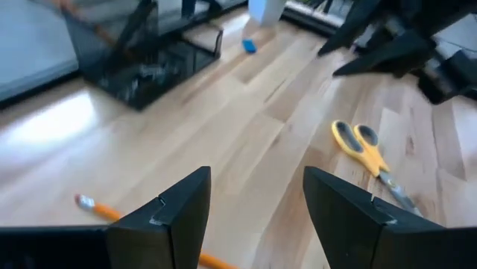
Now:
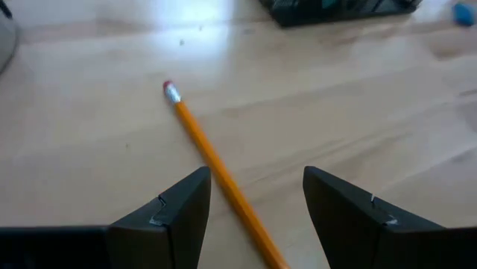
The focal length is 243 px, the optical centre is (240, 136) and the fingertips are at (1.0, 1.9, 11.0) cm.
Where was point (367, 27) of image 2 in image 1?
[196, 82]
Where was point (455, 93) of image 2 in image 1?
[261, 102]
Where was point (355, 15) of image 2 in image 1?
[184, 78]
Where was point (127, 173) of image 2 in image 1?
out of view
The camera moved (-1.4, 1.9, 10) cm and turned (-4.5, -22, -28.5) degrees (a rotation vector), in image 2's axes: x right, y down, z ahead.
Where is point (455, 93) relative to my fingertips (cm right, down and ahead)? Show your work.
In image 1: (261, 102)
Lens distortion: small
Without the rotation = (261, 102) rotated by (4.5, 22, 28.5) degrees = (382, 119)
Shift in x = 382 - 455 = -73 px
Pixels from centre = 382 - 240 = 142 px
Depth = (focal length · move right - pixels from centre · move ahead) / shift = (243 · (-1.4) - 142 · 10) / (-73) = (-340.2 - 1420) / (-73) = -1760.2 / (-73) = 24.1 cm
Right of the camera ≈ 21.7 cm
Down from the camera ≈ -4.3 cm
From the fingertips = (right, down, depth) - fingertips = (21.7, -4.3, 24.1) - (1.0, 1.9, 11.0) = (20.7, -6.2, 13.1) cm
If I closed now, would that point be between the fingertips? no
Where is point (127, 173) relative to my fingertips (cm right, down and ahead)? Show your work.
In image 1: out of view, so can't triangulate
Estimated depth ≈ 13.7 cm
Right of the camera = (x - centre x) · depth / focal length = (127 - 240) · 13.7 / 243 = -6.4 cm
Down from the camera = (y - centre y) · depth / focal length = (173 - 136) · 13.7 / 243 = 2.1 cm
From the fingertips = (right, down, depth) - fingertips = (-6.4, 2.1, 13.7) - (1.0, 1.9, 11.0) = (-7.4, 0.2, 2.7) cm
If I closed now, would that point be between the fingertips? no
